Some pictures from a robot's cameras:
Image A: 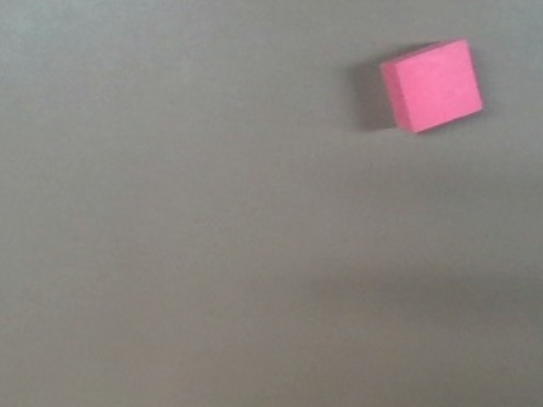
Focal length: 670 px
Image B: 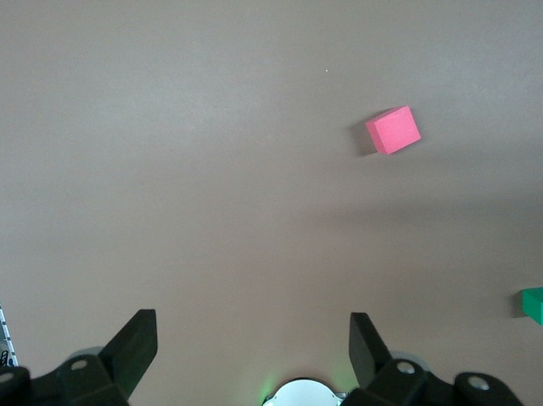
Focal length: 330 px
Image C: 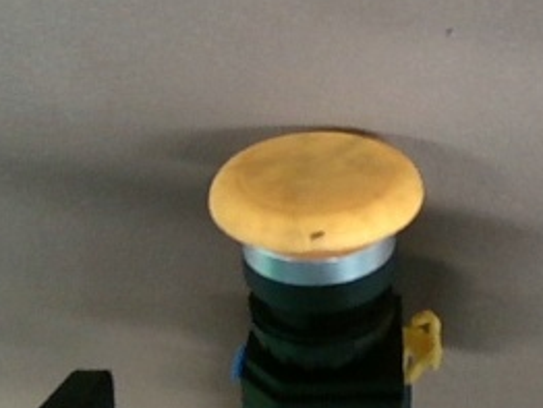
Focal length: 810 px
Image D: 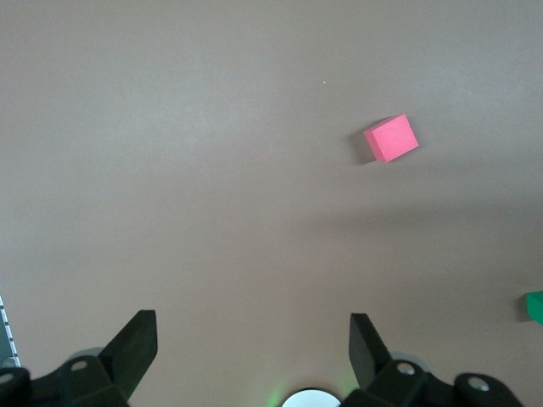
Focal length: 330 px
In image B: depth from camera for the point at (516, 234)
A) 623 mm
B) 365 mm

A) 623 mm

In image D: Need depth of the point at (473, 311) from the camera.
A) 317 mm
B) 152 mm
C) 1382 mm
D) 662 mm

D) 662 mm

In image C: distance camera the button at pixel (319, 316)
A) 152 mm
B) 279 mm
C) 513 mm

A) 152 mm

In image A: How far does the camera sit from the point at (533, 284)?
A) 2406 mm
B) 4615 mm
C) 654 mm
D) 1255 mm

C) 654 mm

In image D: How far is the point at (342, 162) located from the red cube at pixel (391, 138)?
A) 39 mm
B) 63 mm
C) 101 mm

C) 101 mm

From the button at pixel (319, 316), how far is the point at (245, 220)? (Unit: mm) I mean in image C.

24 mm

